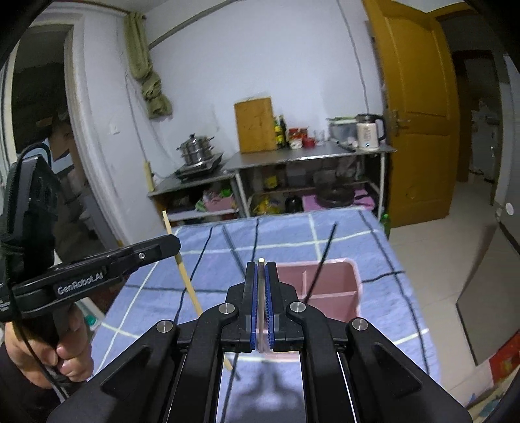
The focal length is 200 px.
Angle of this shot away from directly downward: 62 deg
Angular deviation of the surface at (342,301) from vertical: 5 deg
